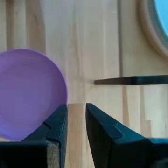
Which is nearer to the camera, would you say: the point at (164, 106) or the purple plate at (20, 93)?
purple plate at (20, 93)
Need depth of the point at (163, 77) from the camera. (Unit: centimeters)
19.5
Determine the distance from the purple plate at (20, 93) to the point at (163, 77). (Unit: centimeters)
27.1
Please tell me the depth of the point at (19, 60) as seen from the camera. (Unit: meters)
0.316
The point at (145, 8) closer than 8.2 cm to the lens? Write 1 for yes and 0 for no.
0
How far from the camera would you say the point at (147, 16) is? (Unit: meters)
0.195
